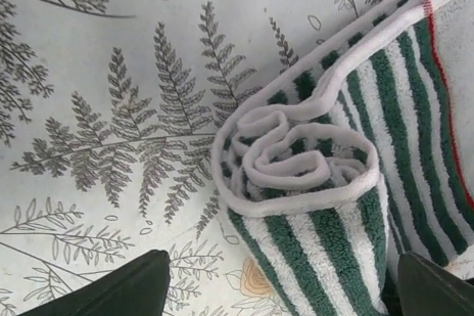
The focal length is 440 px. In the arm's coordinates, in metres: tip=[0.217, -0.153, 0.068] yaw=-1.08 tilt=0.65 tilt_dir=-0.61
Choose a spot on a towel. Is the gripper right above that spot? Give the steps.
Towel: at (352, 186)
Going straight down, the gripper lands at: (254, 230)
Offset right in the image ≈ 0.030 m
Offset up in the image ≈ 0.018 m
Image right, in the arm's axes = (cos(yaw), sin(yaw)) = (cos(-1.08), sin(-1.08)) = (0.471, -0.882)
Image up, in the arm's axes = (-sin(yaw), cos(yaw)) = (0.882, 0.471)
Move = offset right × image right + offset up × image up = 0.030 × (0.471, -0.882) + 0.018 × (0.882, 0.471) = (0.030, -0.018) m
New position = tip + move = (0.217, -0.153) + (0.030, -0.018) = (0.247, -0.171) m
Distance to move = √(0.030² + (-0.018)²) = 0.035 m
Lined up (within 0.02 m)? 0.035 ≥ 0.02, so no
